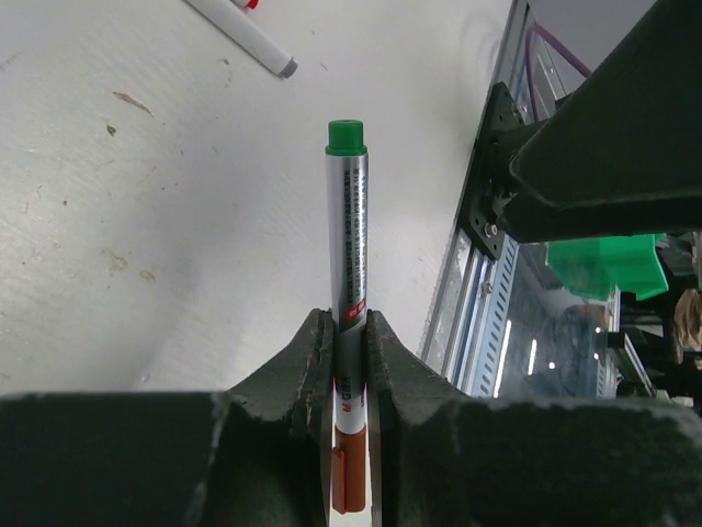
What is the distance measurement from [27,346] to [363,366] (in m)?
0.115

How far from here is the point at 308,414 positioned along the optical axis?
0.222 feet

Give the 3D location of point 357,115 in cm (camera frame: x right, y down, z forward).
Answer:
(0.4, -10.1, 28.5)

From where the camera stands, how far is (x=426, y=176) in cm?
34.1

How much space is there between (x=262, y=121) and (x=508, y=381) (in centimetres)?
33.7

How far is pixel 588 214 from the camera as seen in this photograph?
0.145 meters

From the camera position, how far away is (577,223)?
5.76 inches

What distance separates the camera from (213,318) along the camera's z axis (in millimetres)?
196

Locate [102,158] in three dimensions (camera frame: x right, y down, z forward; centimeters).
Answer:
(-9.8, -4.3, 16.8)

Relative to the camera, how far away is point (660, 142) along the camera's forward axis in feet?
0.246

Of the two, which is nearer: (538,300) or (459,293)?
(459,293)

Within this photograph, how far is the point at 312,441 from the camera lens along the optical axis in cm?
7.0

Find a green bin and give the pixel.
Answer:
[609,264]

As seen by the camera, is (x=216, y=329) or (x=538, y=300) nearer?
(x=216, y=329)

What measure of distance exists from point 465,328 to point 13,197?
315 millimetres

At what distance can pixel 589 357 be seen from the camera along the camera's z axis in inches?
25.11

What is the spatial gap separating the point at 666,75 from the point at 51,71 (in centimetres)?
19.0
